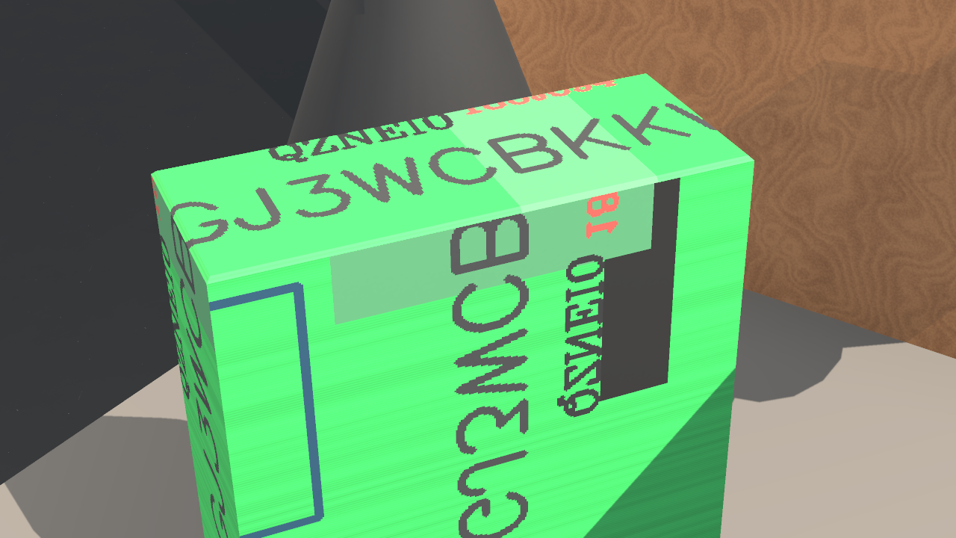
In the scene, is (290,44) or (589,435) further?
(290,44)

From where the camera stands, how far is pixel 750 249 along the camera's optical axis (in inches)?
20.94

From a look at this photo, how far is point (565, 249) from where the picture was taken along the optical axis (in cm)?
24.1

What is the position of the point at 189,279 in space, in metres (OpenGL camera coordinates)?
(-0.044, -0.002, -0.233)

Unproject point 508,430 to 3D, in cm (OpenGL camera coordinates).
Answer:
(0.5, -2.7, -25.5)

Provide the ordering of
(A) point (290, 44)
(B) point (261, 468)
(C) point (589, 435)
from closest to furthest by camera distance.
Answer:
(B) point (261, 468) < (C) point (589, 435) < (A) point (290, 44)

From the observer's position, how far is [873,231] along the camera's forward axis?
1.639ft

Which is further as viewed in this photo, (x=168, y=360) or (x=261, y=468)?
(x=168, y=360)

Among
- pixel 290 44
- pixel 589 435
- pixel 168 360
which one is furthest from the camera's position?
pixel 290 44

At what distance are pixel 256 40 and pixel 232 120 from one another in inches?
11.82

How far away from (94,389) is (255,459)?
1.527 meters

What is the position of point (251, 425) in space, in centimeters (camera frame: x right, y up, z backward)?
(-3.5, -2.4, -23.4)

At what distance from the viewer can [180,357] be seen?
0.263 metres

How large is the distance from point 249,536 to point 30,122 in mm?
2158

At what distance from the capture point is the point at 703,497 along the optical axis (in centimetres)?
28.3

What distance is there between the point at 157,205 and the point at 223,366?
0.036m

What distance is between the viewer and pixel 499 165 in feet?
0.806

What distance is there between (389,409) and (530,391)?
2.5 centimetres

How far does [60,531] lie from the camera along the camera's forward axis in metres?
0.437

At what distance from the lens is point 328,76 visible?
312 millimetres

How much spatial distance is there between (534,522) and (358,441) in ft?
0.138

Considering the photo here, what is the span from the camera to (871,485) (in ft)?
1.473
